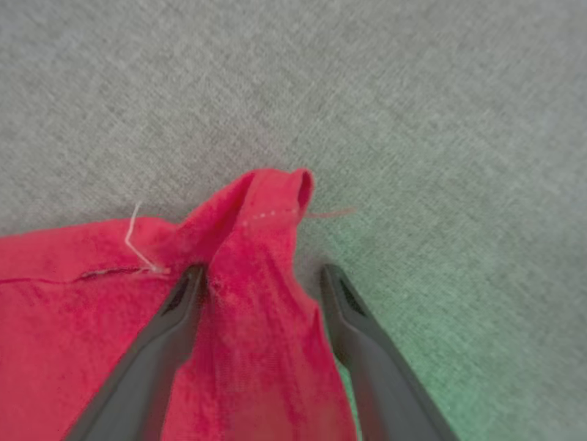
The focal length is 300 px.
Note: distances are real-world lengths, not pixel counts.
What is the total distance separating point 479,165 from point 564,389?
0.077 meters

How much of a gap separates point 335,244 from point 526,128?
0.213 feet

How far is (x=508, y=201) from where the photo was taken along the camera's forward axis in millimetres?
96

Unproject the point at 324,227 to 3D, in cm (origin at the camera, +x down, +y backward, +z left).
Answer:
(0.2, -9.4, -0.9)

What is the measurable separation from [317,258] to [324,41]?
2.51 inches

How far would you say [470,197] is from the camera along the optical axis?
3.76 inches

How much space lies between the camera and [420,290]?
9.7 centimetres

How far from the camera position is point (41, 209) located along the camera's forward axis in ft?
0.291

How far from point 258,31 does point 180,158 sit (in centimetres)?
4.4

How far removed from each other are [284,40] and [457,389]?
11.9 centimetres

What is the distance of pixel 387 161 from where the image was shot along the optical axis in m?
0.094

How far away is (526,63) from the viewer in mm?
95

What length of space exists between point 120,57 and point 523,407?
6.60 inches

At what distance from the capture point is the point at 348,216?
9.4cm

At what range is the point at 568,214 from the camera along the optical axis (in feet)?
0.321

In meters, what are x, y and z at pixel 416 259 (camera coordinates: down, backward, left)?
(0.012, -0.096, -0.037)

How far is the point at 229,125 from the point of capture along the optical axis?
0.090m

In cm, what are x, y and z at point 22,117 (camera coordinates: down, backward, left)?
(-3.4, -8.6, 8.8)
